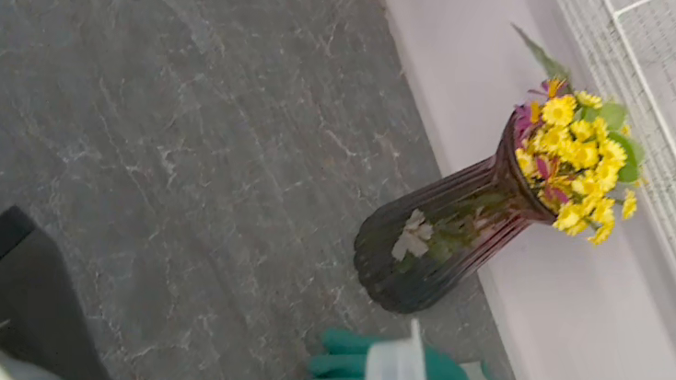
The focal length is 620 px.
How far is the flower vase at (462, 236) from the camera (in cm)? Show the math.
Actual size ≈ 7.8 cm
Edge pixels: (427, 186), (481, 264)
Size in the image = √((481 - 427)² + (264 - 186)²) = 95 px
Distance = focal length · actual size / size in the image = 620 · 7.8 / 95 = 50.9 cm
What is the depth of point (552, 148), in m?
0.444
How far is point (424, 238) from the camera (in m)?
0.535
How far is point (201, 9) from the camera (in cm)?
59.5
